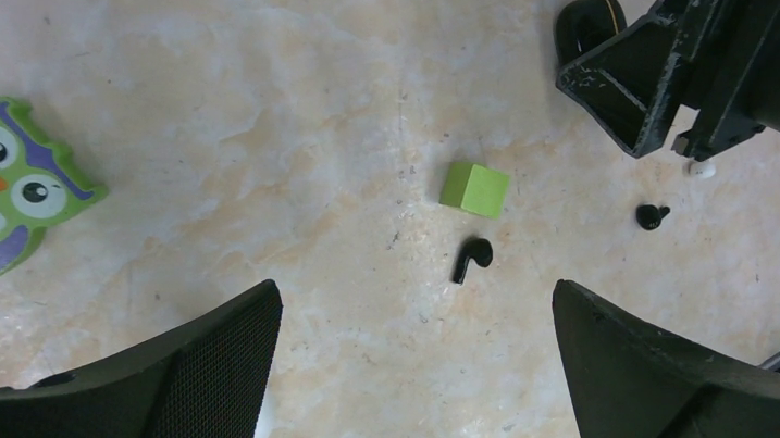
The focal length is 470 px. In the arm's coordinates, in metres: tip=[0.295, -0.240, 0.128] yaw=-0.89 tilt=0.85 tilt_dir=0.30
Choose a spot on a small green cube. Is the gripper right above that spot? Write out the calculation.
Small green cube: pixel (474, 190)
Spot straight below the gripper: (333, 247)
Offset right in the picture ≈ 0.070 m
Offset up in the picture ≈ 0.031 m
Picture right, in the arm's axes = (cos(yaw), sin(yaw)) = (cos(-0.89), sin(-0.89)) = (0.629, -0.777)
Picture up, in the arm's axes = (-sin(yaw), cos(yaw)) = (0.777, 0.629)
Move = offset right · picture right + offset up · picture up = 0.070 · (0.629, -0.777) + 0.031 · (0.777, 0.629) = (0.068, -0.035) m
New position = tip + move = (0.295, -0.240) + (0.068, -0.035) = (0.363, -0.275) m
Distance to move = √(0.068² + (-0.035)²) = 0.076 m
Lined up (within 0.02 m)? 0.076 ≥ 0.02, so no
